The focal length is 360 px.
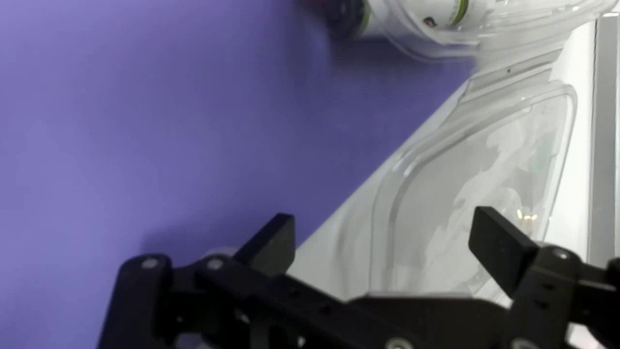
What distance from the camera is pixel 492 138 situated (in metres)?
0.227

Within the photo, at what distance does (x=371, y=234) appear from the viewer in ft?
0.583

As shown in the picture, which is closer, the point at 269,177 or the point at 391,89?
the point at 269,177

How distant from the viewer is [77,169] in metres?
0.109

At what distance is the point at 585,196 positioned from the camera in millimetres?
320

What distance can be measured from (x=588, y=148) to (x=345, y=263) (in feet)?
0.916

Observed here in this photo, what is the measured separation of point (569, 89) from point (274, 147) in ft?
0.888

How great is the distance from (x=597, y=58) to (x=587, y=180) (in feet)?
0.349

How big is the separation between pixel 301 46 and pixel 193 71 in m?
0.047

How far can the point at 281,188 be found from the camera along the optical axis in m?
0.148

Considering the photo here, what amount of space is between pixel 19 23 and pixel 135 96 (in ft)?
0.111

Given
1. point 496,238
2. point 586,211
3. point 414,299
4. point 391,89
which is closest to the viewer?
point 414,299

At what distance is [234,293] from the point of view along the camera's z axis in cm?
9.9

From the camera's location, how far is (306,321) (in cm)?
8.2

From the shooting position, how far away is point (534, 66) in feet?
0.830

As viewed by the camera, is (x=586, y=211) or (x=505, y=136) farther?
(x=586, y=211)

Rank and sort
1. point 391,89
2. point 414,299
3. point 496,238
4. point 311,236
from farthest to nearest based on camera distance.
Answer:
point 391,89, point 311,236, point 496,238, point 414,299

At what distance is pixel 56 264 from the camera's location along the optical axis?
0.108 metres

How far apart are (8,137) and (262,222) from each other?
3.32 inches

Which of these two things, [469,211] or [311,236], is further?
[469,211]

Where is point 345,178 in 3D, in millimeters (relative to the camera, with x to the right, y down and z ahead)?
(16, 1, 167)

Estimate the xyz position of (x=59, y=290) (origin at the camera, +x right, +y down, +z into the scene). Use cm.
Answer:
(-7.7, 3.5, 10.8)

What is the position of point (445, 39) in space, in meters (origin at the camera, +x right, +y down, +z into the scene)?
(0.067, -0.069, 0.179)
